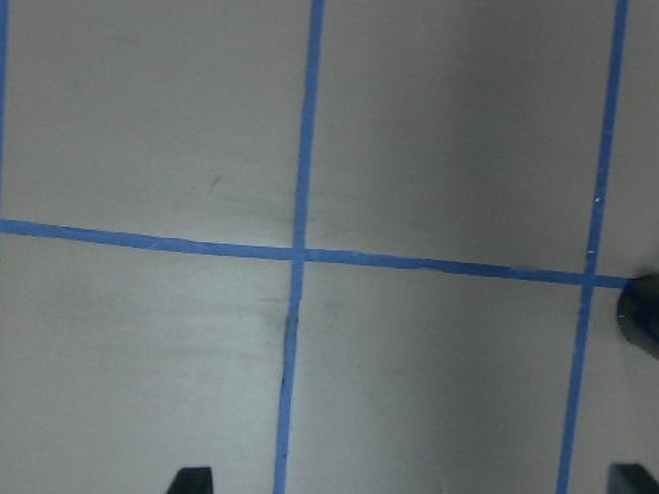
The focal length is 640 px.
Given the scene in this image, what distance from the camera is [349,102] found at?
1.675 ft

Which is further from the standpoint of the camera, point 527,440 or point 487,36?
point 527,440

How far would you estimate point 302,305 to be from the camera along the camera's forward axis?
0.528m

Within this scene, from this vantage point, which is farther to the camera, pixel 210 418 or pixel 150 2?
pixel 210 418

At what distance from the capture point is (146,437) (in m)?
0.539

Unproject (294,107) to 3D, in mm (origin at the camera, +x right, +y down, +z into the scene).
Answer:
(-28, -110, 511)

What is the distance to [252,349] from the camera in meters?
0.531

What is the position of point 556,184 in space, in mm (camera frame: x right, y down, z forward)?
(186, -51, 518)

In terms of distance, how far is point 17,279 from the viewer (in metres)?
0.525

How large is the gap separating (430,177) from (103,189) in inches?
10.25

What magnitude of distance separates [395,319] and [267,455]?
0.514ft

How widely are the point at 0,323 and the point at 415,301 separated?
0.335m

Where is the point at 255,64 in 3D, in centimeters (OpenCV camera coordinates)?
(-5.8, -14.3, 50.7)

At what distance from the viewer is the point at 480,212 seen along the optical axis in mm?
520

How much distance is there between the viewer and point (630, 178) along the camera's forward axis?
20.38 inches

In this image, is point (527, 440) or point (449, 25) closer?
point (449, 25)

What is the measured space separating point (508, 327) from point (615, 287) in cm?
9.6

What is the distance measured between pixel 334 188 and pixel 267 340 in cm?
13.6

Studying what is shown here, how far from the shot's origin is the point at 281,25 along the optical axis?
19.85 inches

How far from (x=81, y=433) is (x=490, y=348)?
1.132 feet

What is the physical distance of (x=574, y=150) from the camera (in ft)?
1.690
